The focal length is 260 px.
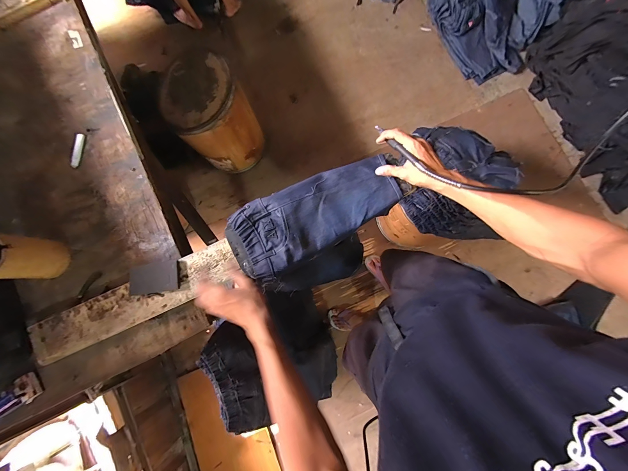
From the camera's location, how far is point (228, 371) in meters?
0.836

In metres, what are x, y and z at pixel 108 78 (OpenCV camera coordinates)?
(-0.574, -0.438, 0.737)

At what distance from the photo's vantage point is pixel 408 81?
1700mm

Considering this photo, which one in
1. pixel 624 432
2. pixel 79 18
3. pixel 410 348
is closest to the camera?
pixel 624 432

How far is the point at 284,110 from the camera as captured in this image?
5.600 ft

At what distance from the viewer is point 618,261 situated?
0.290 metres

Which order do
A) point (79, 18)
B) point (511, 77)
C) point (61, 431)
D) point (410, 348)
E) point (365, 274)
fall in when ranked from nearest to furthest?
point (410, 348), point (79, 18), point (61, 431), point (365, 274), point (511, 77)

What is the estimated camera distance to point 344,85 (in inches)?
66.76

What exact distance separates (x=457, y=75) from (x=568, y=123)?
749mm

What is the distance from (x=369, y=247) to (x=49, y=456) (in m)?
1.514

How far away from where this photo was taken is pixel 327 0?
6.323ft

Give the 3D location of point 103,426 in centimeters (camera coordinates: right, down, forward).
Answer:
(-80.7, 73.1, 101.0)

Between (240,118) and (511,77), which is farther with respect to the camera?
(511,77)

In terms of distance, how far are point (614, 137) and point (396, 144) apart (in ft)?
5.839

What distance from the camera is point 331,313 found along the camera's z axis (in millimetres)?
1449

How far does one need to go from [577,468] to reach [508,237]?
336 millimetres

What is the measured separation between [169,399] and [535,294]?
6.655ft

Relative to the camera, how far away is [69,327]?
2.017 ft

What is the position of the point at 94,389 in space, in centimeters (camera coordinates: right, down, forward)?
(-79.0, 55.6, 95.1)

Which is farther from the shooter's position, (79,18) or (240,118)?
(240,118)

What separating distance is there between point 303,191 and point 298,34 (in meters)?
1.789

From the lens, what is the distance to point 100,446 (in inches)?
39.61

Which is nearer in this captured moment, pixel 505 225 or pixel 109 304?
pixel 505 225
